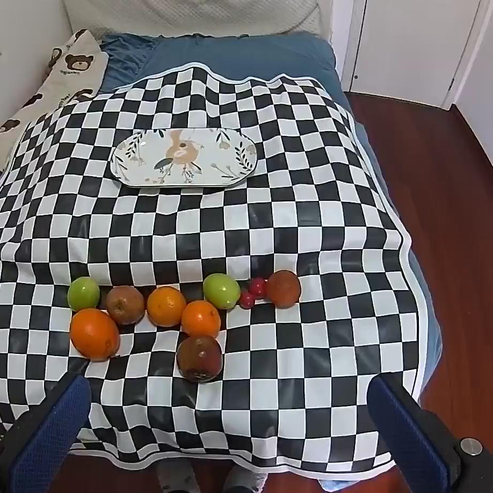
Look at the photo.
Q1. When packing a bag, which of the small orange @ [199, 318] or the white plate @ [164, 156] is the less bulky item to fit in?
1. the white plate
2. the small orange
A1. 2

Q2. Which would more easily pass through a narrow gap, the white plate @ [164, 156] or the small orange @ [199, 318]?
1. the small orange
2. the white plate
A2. 1

